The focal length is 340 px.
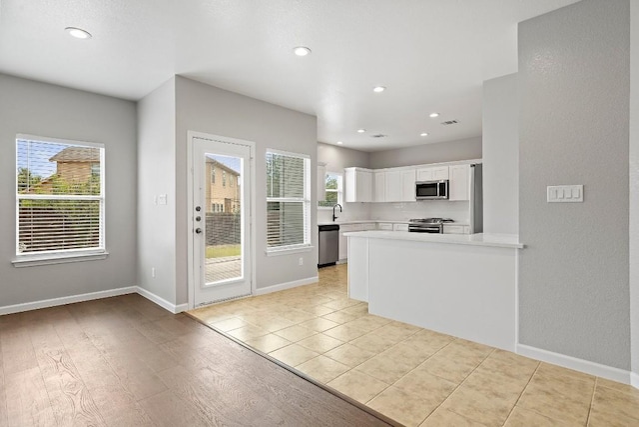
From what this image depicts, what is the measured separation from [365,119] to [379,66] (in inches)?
83.0

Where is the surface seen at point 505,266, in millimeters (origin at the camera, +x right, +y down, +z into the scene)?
(1543, 439, 2834)

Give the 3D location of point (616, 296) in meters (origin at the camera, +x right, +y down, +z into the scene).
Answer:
(2.01, 0.56, 2.32)

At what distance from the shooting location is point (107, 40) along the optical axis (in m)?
3.05

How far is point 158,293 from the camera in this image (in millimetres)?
4320

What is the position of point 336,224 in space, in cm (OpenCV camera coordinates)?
(38, 24, 738)

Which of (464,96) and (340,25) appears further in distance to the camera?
(464,96)

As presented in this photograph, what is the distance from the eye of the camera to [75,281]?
4.38 m

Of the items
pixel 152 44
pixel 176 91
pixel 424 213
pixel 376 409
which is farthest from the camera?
pixel 424 213

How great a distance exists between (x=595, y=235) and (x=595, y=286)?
36 centimetres

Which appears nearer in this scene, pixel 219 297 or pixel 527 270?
pixel 527 270

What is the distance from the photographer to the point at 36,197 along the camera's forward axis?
406 cm

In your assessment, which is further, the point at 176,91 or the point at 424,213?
the point at 424,213

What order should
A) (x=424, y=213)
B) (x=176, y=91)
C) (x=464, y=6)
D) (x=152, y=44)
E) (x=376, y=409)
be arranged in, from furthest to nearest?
1. (x=424, y=213)
2. (x=176, y=91)
3. (x=152, y=44)
4. (x=464, y=6)
5. (x=376, y=409)

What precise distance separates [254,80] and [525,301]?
3549 mm

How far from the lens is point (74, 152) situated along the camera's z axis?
14.4ft

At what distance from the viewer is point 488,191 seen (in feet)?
12.3

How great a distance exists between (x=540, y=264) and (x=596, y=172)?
29.9 inches

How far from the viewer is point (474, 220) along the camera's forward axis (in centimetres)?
505

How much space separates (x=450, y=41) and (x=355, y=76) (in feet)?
3.66

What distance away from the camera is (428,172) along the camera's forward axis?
744 cm

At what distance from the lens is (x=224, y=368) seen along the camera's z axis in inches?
102

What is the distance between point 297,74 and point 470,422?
3.50 meters
